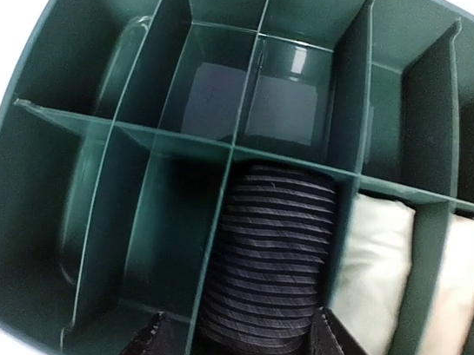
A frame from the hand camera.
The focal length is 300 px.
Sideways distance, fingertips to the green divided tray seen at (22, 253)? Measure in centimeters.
Left 13.4 cm

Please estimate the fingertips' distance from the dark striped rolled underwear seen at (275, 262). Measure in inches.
Roughly 1.6 in

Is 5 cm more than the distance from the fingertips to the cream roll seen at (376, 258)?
No

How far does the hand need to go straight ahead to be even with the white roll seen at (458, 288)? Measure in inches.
Roughly 1.2 in

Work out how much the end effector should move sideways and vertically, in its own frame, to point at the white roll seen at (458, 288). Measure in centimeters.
Right 12.9 cm and down 3.2 cm

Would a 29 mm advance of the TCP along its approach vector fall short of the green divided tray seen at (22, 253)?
Yes

